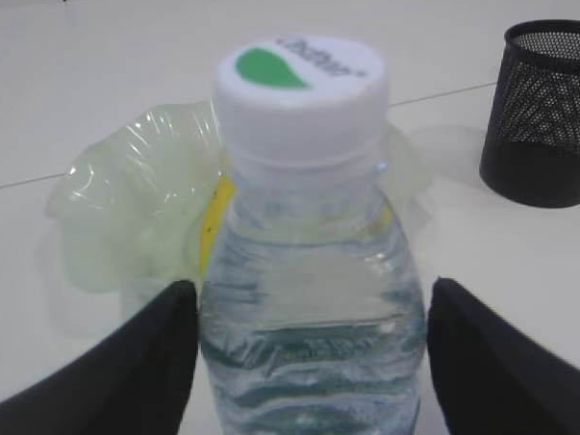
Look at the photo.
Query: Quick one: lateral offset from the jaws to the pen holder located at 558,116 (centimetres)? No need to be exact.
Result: Estimate: 15 cm to the right.
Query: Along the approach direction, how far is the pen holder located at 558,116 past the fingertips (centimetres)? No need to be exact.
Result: 19 cm forward.
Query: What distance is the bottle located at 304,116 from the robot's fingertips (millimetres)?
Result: approx 63 mm
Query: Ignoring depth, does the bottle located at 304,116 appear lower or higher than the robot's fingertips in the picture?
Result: In the picture, the bottle located at 304,116 appears higher than the robot's fingertips.
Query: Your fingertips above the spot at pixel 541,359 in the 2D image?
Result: Yes.
